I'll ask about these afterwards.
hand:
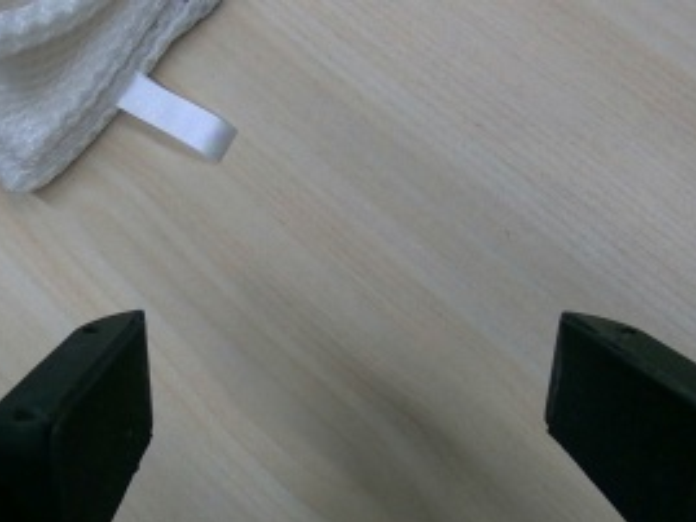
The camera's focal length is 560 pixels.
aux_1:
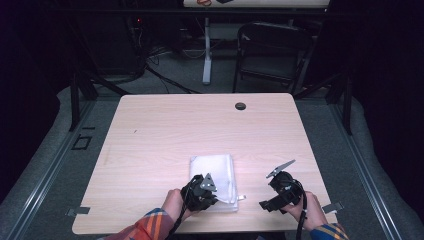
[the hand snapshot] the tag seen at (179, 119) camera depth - 6.0 inches
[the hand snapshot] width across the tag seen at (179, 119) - 0.4 inches
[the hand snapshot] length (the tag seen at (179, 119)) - 1.3 inches
